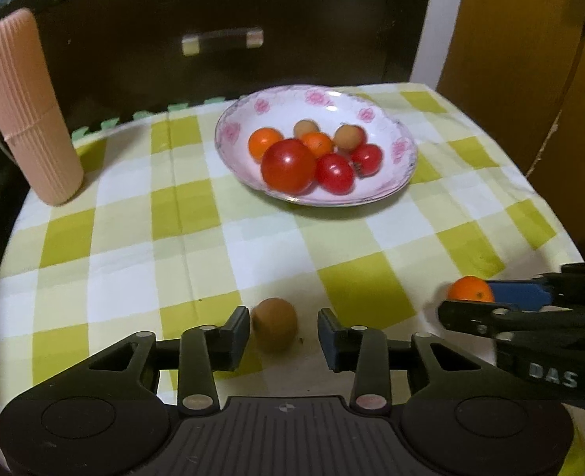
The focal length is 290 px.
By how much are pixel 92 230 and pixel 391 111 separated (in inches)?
13.76

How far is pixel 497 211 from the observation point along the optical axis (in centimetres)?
24.7

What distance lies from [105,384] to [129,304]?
12.7 centimetres

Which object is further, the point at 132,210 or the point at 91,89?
the point at 91,89

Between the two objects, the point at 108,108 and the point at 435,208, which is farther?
the point at 108,108

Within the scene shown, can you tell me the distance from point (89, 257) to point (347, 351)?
0.198 metres

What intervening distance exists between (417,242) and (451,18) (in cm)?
87.7

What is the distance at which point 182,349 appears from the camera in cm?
8.3

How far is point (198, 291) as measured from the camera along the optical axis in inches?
7.19

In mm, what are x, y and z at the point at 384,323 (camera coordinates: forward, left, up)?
(180, -60, -55)

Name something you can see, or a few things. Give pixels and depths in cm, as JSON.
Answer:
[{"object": "loose brown fruit", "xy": [274, 324], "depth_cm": 15.4}]

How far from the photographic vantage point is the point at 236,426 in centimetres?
5.1

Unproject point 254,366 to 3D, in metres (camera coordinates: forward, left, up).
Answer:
(0.157, 0.022, -0.073)

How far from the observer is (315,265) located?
0.203 meters

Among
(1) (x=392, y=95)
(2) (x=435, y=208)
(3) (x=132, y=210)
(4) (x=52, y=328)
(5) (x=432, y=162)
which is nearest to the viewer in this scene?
(4) (x=52, y=328)

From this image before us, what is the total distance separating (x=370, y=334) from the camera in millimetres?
96

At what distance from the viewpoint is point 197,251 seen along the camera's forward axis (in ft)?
0.657

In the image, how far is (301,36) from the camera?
0.290 m
